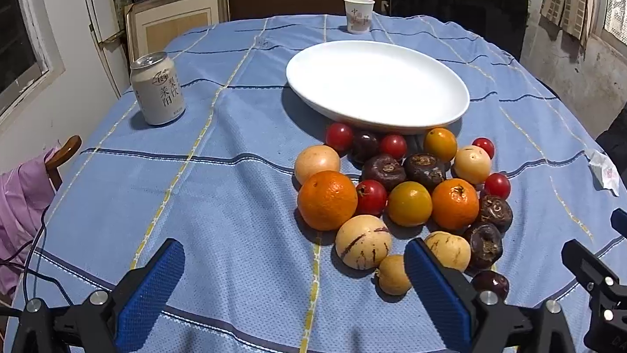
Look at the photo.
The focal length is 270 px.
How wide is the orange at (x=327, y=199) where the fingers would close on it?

About 4.6 cm.

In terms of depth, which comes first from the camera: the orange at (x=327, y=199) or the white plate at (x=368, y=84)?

The orange.

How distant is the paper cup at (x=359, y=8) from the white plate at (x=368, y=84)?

About 28.4 cm.

